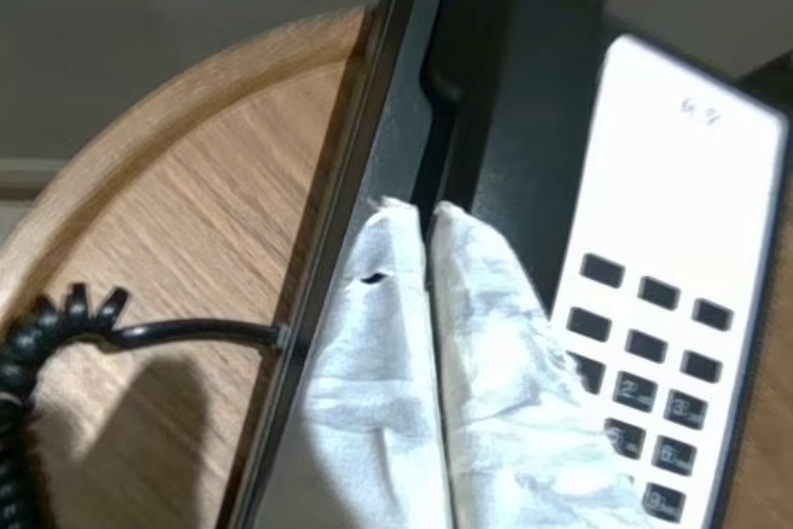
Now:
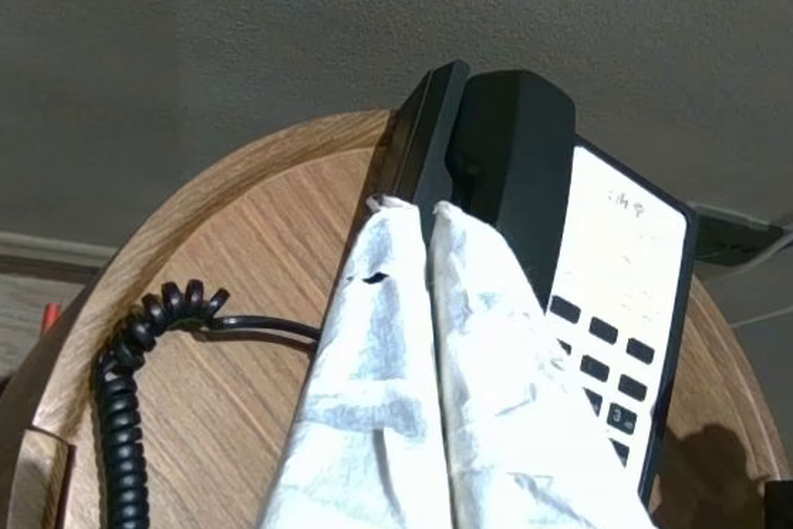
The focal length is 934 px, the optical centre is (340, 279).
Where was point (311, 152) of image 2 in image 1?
[256, 82]
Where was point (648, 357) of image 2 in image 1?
[723, 321]
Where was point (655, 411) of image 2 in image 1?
[741, 387]
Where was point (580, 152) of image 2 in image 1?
[616, 48]
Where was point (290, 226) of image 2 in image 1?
[234, 186]
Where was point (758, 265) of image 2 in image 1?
out of view
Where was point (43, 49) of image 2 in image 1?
out of view
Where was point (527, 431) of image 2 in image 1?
on the gripper
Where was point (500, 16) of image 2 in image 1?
out of view
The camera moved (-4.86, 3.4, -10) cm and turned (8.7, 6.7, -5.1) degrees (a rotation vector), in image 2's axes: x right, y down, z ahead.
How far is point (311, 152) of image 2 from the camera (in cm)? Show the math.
Same point in image 1: (256, 82)
Lens distortion: small
With the camera's turn undone = (256, 82) rotated by (-8.7, -6.7, 5.1) degrees = (159, 213)
Parallax in x = 159 − 311 = -152 px
Pixels from centre = 159 − 340 = -181 px
Depth = (focal length × move right − pixels from centre × move ahead) ÷ parallax = (934 × (-4.86) − (-181) × (-10)) ÷ (-152) = (-4539.24 − 1810) ÷ (-152) = -6349.24 ÷ (-152) = 41.8 cm
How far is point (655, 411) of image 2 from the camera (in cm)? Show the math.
Same point in image 1: (741, 387)
Lens distortion: small
With the camera's turn undone = (741, 387) rotated by (-8.7, -6.7, 5.1) degrees = (611, 557)
Parallax in y = 557 − 411 = 146 px
Pixels from centre = 557 − 279 = 278 px
Depth = (focal length × move down − pixels from centre × move ahead) ÷ parallax = (934 × 3.4 − 278 × (-10)) ÷ 146 = (3175.6 − (-2780)) ÷ 146 = 5955.6 ÷ 146 = 40.8 cm
